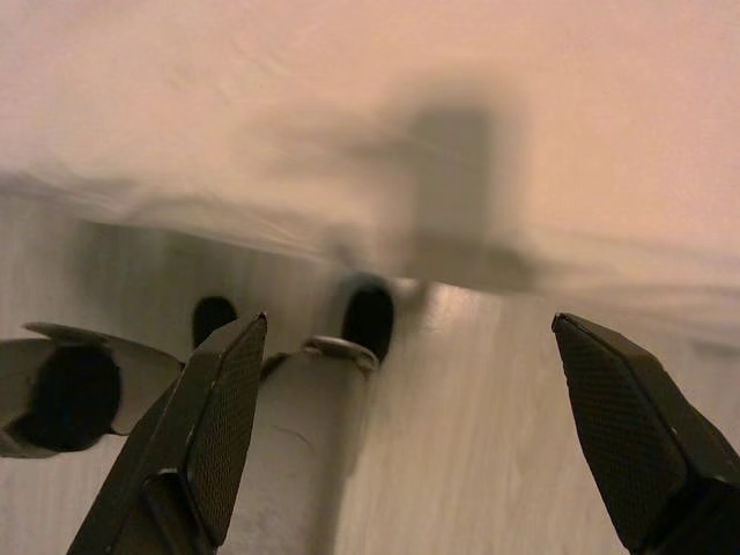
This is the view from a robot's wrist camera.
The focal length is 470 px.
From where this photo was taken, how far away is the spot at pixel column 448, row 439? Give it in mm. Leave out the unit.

656

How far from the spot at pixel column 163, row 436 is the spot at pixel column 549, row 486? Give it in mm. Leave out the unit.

703

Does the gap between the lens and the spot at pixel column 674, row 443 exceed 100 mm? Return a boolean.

False

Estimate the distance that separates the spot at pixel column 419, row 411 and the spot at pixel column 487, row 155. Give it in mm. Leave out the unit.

499

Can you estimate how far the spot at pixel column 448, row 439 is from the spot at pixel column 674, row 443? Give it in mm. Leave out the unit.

626

